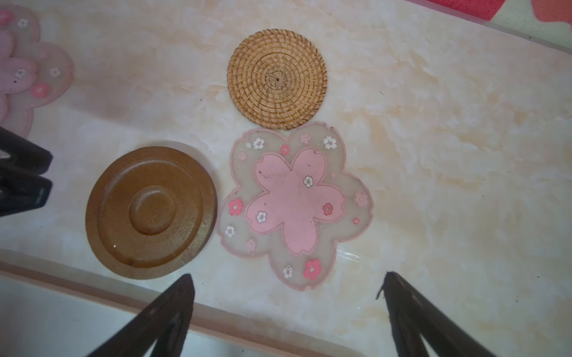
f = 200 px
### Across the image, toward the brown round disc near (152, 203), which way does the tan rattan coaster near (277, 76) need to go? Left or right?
left

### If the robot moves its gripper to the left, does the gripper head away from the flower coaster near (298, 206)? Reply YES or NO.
YES

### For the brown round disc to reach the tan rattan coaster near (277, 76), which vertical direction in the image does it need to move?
up

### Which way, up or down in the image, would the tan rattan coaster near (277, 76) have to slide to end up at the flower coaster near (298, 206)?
down

